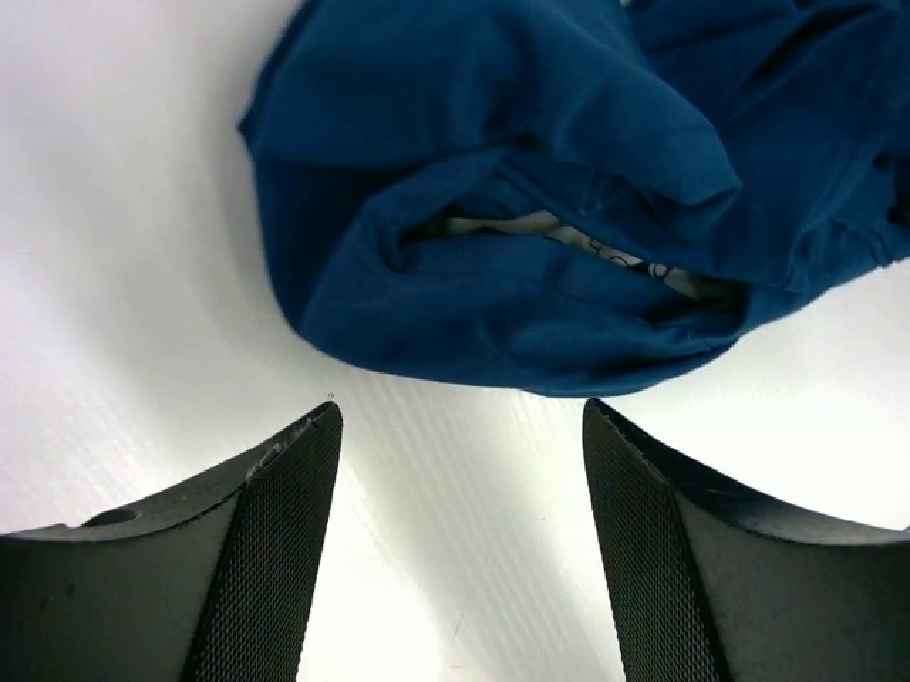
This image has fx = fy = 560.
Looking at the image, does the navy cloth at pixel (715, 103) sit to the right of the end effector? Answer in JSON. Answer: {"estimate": true}
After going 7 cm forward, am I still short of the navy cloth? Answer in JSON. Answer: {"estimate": true}
